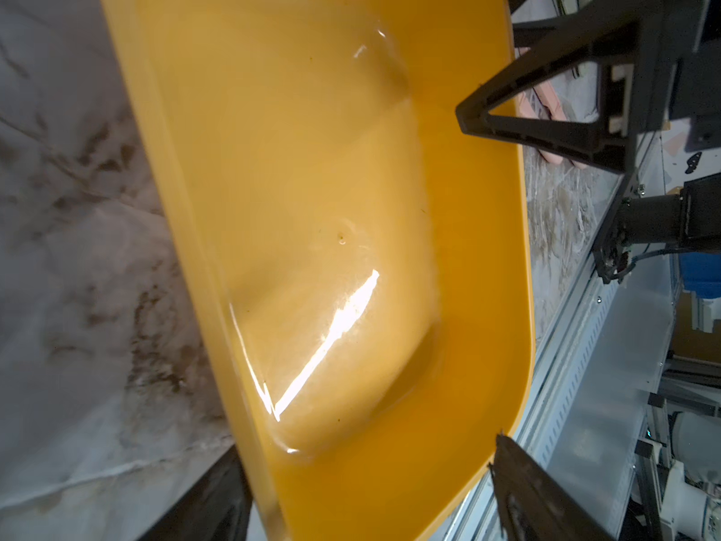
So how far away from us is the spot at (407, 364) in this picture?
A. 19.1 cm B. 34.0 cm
A
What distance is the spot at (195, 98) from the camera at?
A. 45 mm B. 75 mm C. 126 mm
C
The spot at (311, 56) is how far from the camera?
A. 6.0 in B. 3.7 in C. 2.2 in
A
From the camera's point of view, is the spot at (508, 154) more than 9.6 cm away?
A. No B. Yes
B
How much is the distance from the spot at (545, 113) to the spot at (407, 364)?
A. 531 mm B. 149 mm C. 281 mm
C
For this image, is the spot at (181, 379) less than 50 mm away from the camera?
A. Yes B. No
B
